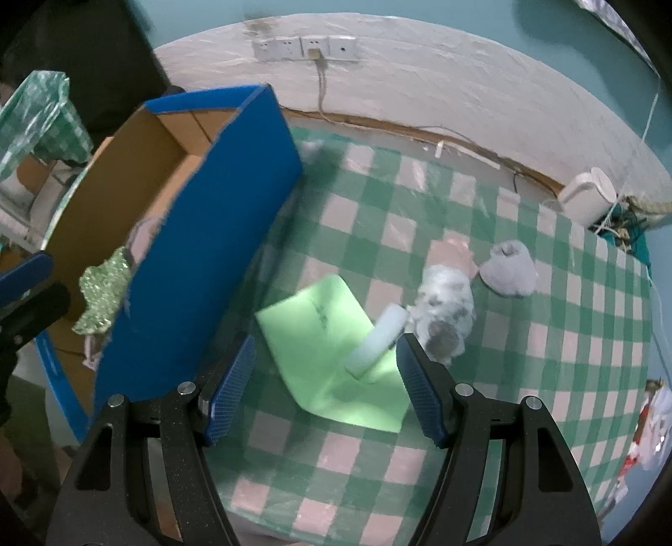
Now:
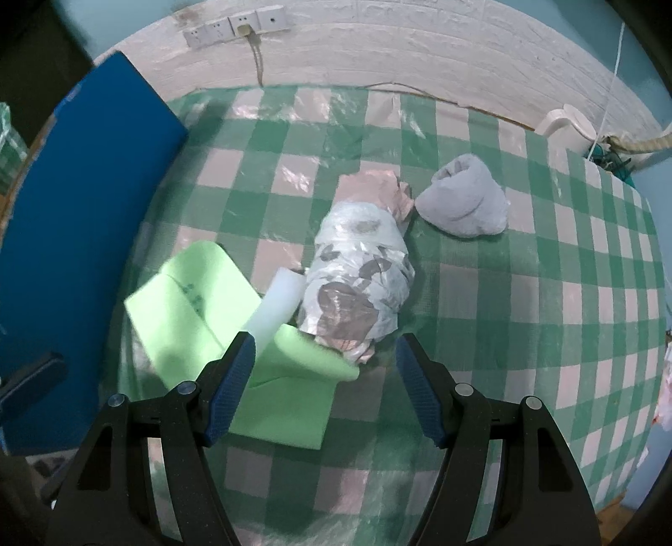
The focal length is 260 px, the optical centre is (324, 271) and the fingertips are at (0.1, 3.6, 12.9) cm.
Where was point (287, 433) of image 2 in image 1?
[376, 421]
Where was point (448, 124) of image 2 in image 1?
[505, 206]
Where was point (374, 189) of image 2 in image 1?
[456, 257]
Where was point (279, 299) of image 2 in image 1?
[389, 326]
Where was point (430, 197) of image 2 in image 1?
[490, 268]
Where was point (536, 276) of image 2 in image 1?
[547, 325]
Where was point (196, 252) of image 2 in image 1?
[328, 282]
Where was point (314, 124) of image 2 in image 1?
[412, 192]
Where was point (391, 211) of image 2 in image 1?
[468, 275]
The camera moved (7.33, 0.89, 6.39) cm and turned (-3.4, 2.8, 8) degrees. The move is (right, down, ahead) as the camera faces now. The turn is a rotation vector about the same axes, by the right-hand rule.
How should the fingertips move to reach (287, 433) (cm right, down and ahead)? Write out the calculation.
In image 1: (376, 421)
Lens distortion: too large to triangulate
Depth by eye: about 13.5 cm
Right of the camera: about -2.3 cm
Down from the camera: about 9.8 cm
From the fingertips = (right, down, depth) - fingertips = (-2.3, 9.8, 13.5) - (0.1, 3.6, 12.9) = (-2.4, 6.2, 0.6) cm
Between the fingers? no
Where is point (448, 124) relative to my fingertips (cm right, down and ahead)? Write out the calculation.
In image 1: (505, 206)
Lens distortion: too large to triangulate
Depth by eye: about 16.9 cm
Right of the camera: about 10.1 cm
Down from the camera: about -12.0 cm
From the fingertips = (right, down, depth) - fingertips = (10.1, -12.0, 16.9) - (0.1, 3.6, 12.9) = (10.0, -15.6, 4.0) cm
Between the fingers? no
